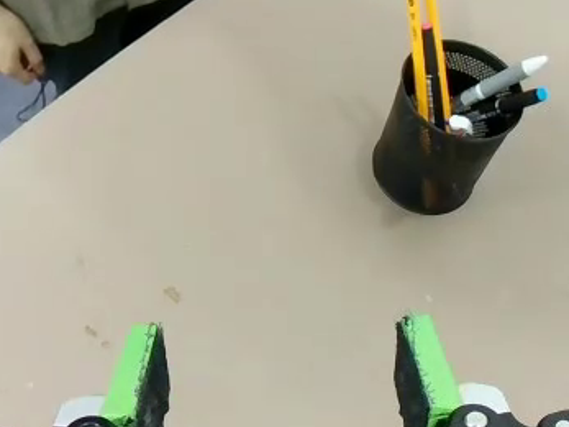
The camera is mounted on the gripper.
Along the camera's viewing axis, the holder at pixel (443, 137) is 346mm out.
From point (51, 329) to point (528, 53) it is 464mm.
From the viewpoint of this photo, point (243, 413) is 357mm away.
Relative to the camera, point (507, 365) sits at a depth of 379mm.
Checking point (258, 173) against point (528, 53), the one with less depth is point (258, 173).
